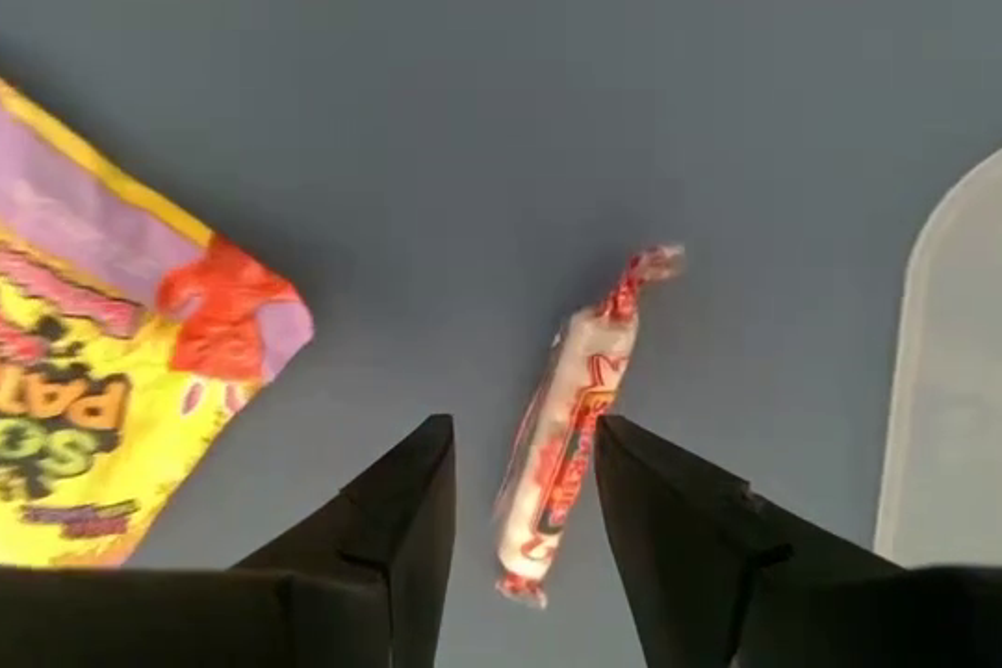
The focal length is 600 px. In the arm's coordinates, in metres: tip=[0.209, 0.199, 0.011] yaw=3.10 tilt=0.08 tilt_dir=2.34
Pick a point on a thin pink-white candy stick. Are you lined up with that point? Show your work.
Thin pink-white candy stick: pixel (561, 446)
Where the gripper would land: (530, 416)
Error right in the picture ~ 0.006 m
Error up in the picture ~ -0.007 m
Picture right, in the arm's axes = (cos(yaw), sin(yaw)) = (cos(3.10), sin(3.10)) = (-0.999, 0.042)
Picture up, in the arm's axes = (-sin(yaw), cos(yaw)) = (-0.042, -0.999)
Move = error right * picture right + error up * picture up = 0.006 * (-0.999, 0.042) + (-0.007) * (-0.042, -0.999) = (-0.006, 0.007) m
Goal = tip + move = (0.209, 0.199) + (-0.006, 0.007) = (0.203, 0.206) m
Distance to move = sqrt((-0.006)**2 + 0.007**2) = 0.009 m
Lined up (within 0.02 m)? 0.009 < 0.02, so yes
